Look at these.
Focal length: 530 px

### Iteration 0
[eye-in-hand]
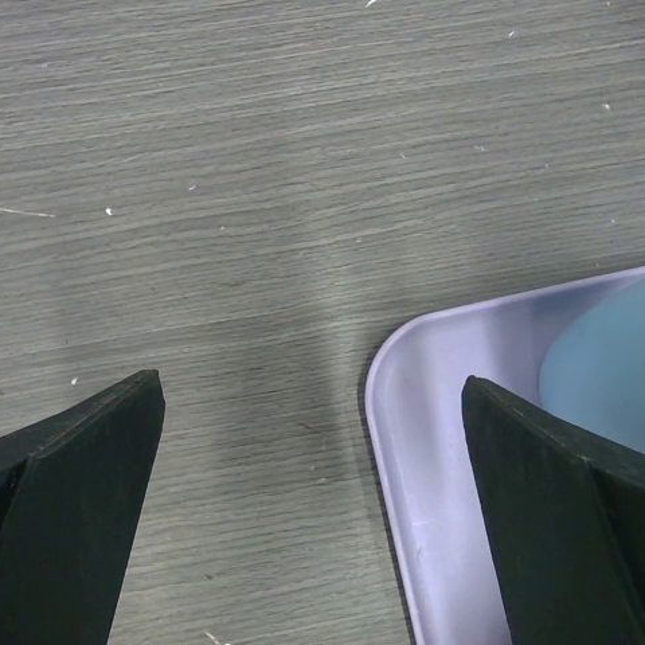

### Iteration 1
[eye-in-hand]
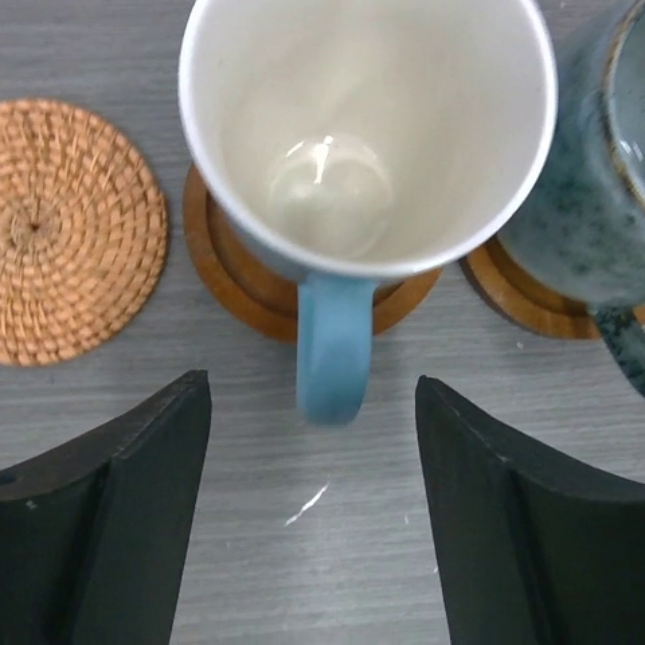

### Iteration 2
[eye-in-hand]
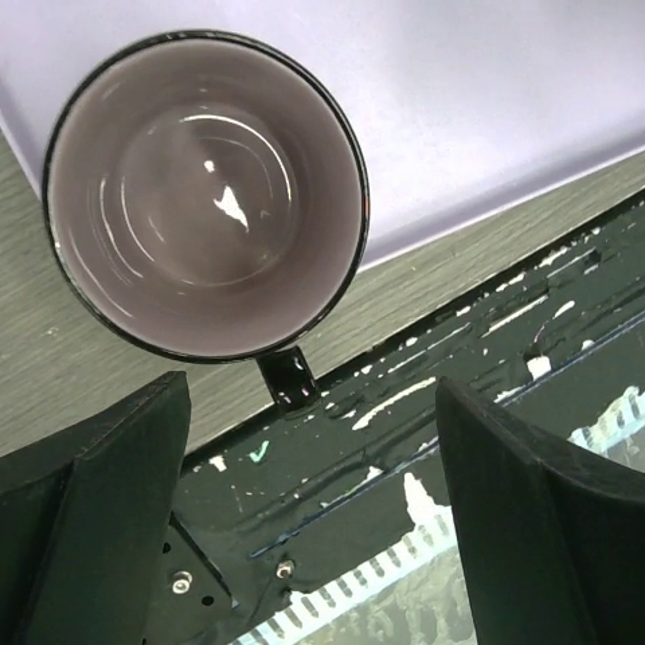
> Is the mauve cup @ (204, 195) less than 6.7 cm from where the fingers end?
No
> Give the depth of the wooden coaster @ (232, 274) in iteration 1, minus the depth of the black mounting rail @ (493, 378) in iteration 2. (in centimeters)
-7.4 cm
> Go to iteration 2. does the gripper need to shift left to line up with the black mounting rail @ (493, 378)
No
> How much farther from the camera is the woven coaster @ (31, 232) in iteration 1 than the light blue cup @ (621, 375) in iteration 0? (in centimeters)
6.2 cm
